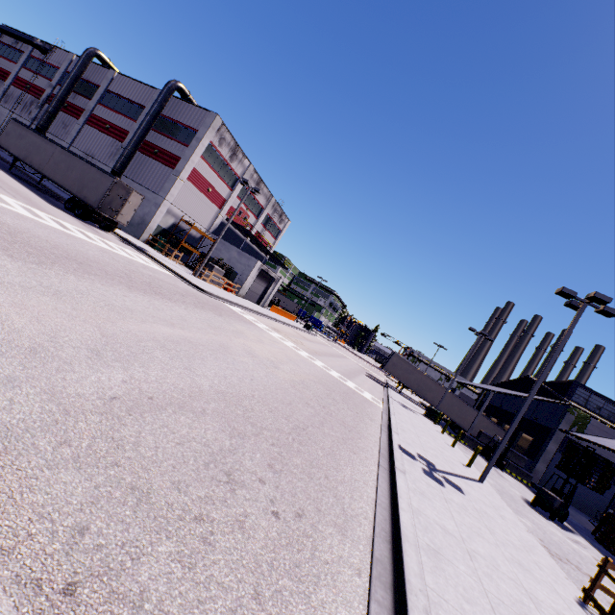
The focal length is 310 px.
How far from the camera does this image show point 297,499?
5113 millimetres

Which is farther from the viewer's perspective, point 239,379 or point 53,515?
point 239,379

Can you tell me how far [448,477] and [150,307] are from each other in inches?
497

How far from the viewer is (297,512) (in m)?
4.77

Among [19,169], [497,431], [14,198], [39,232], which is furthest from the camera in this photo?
[497,431]

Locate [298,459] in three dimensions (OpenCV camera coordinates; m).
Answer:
(-0.19, 3.20, 6.47)

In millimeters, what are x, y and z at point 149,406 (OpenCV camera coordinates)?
(-2655, 1670, 5164)

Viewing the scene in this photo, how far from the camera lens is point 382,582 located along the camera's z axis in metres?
4.27

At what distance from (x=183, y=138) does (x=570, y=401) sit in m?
46.5

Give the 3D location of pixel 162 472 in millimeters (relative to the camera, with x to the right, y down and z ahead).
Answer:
(-1865, 2125, 3965)

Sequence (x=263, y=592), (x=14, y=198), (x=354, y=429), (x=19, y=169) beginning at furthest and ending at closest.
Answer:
1. (x=19, y=169)
2. (x=14, y=198)
3. (x=354, y=429)
4. (x=263, y=592)

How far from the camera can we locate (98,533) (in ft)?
9.23

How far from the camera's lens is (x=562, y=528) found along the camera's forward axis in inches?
626

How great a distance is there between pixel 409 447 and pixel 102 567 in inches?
476

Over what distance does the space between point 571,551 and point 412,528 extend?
1215 cm

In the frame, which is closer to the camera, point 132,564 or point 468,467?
point 132,564

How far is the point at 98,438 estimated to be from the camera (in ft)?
12.7

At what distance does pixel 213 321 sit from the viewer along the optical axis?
50.0ft

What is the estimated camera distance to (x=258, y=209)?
4516 centimetres

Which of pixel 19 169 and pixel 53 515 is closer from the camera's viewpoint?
pixel 53 515

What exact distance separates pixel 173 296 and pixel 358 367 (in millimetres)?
34533

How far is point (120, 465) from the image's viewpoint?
368 centimetres

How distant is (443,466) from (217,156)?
35.1 metres
